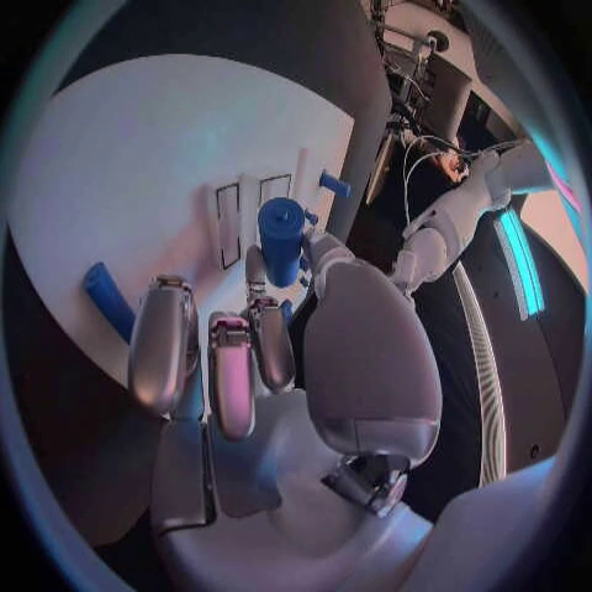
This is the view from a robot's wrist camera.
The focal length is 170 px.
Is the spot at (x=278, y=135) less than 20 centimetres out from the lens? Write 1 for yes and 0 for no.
1

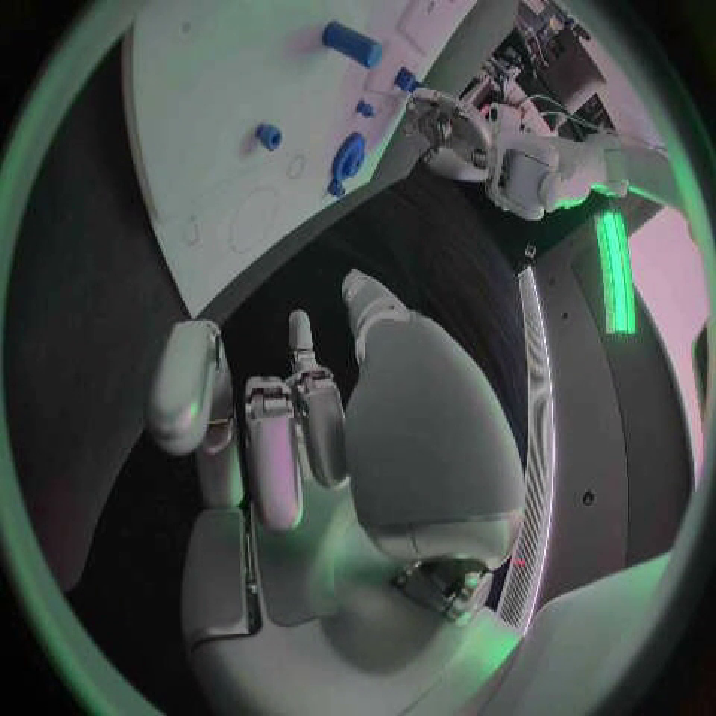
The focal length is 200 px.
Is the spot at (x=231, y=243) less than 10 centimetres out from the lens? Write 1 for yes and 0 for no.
0

